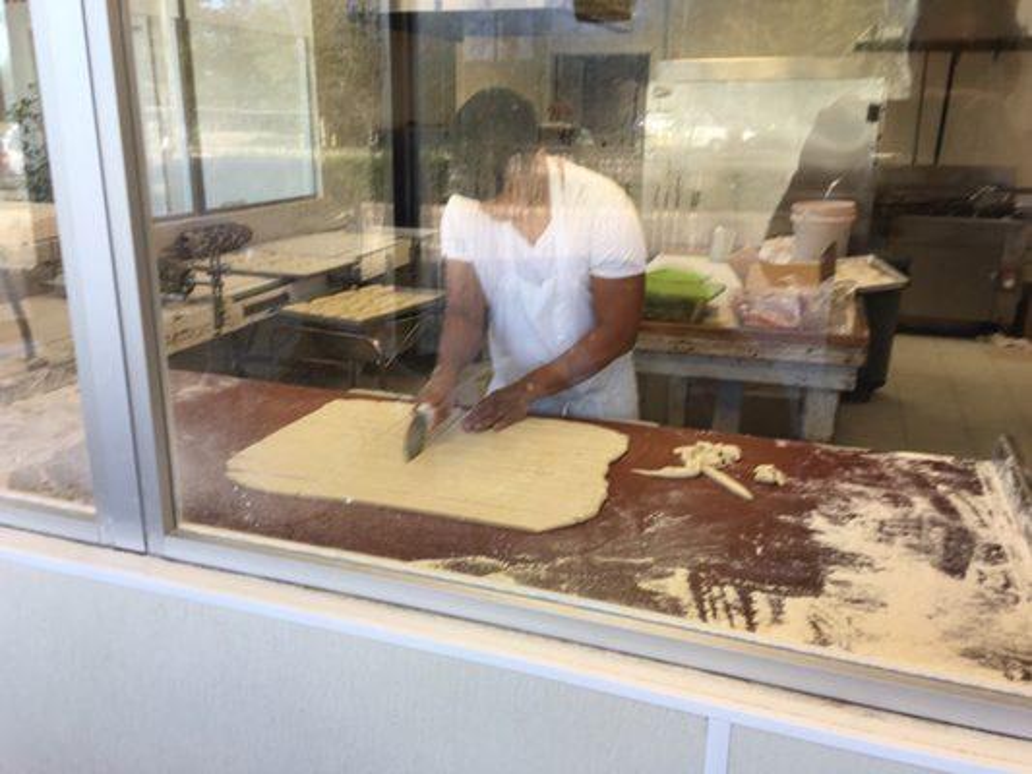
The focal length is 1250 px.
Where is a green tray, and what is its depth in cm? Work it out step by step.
Location: (678, 295)
Edges: (645, 297), (723, 291)
Span in pixels = √((723 - 645)² + (297 - 291)²) = 78 px
Physical span ≈ 23.6 cm
Depth = focal length · physical span / span in pixels = 1250 · 23.6 / 78 = 378.2 cm
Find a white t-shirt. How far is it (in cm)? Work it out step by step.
Location: (552, 281)
Edges: (546, 159), (574, 415)
Span in pixels = √((574 - 546)² + (415 - 159)²) = 258 px
Physical span ≈ 65.6 cm
Depth = focal length · physical span / span in pixels = 1250 · 65.6 / 258 = 317.8 cm
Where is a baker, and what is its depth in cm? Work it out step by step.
Location: (537, 275)
Edges: (506, 89), (560, 415)
Span in pixels = √((560 - 506)² + (415 - 89)²) = 330 px
Physical span ≈ 84.1 cm
Depth = focal length · physical span / span in pixels = 1250 · 84.1 / 330 = 318.6 cm
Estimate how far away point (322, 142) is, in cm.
468.7
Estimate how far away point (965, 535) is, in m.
2.39
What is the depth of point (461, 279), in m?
3.33
